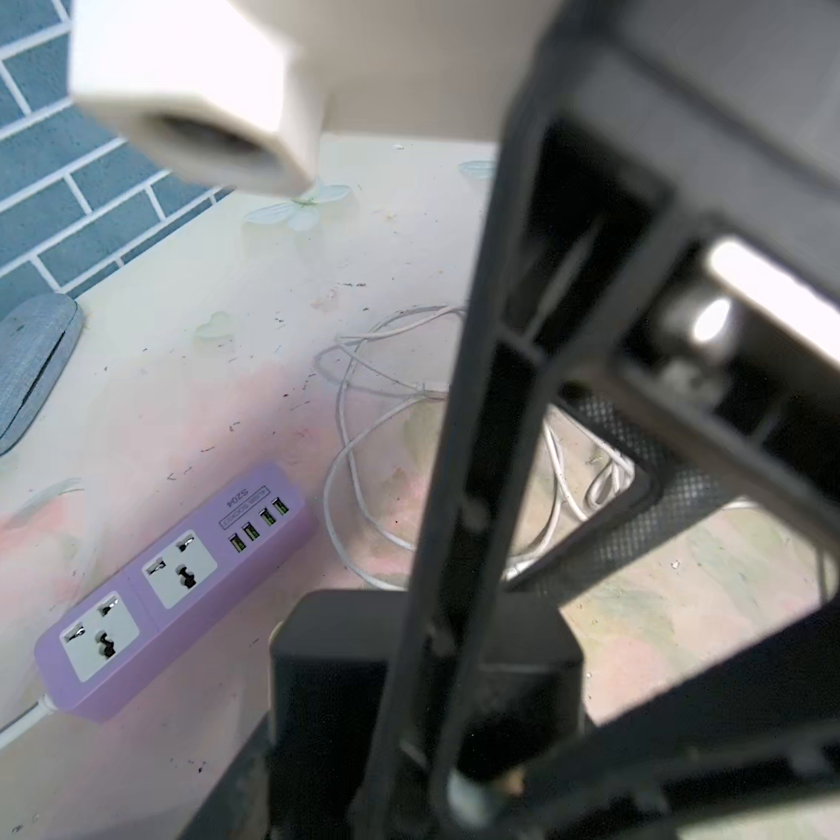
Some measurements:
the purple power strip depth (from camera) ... 272 mm
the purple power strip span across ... 57 mm
